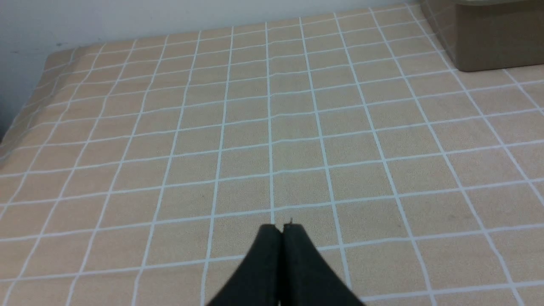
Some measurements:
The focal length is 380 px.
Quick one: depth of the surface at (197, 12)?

It's 544 millimeters away.

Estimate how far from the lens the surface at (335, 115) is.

About 378 millimeters from the camera.

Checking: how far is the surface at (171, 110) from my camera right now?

It's about 418 millimeters away.

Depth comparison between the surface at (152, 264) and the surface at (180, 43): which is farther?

That would be the surface at (180, 43).

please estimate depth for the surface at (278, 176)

Depth: 327 millimeters.

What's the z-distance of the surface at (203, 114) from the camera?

406 millimeters.

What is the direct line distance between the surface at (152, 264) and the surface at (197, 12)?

I get 388 millimeters.

